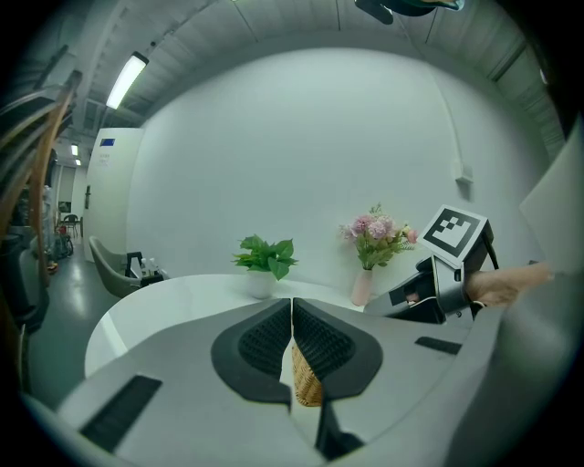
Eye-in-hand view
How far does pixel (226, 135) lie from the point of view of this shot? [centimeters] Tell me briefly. Pixel (226, 135) appears at a camera distance of 66.1 cm.
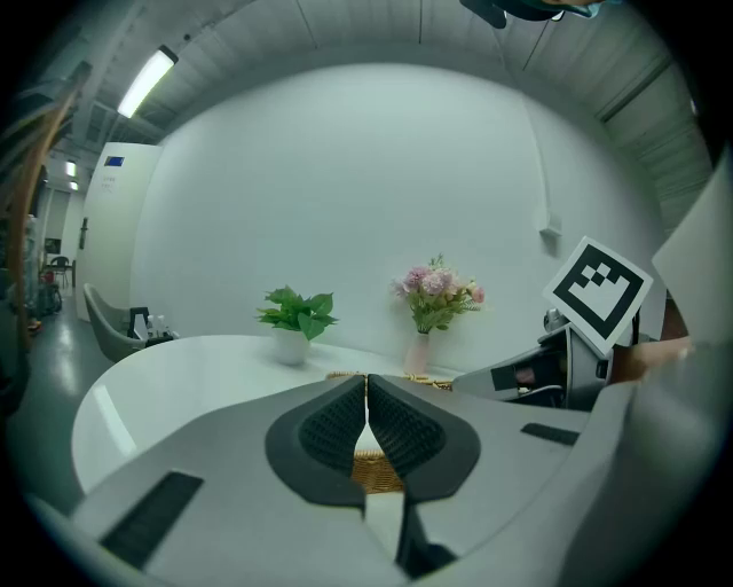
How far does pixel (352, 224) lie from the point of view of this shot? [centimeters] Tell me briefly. Pixel (352, 224) appears at a camera distance of 56.9 cm.
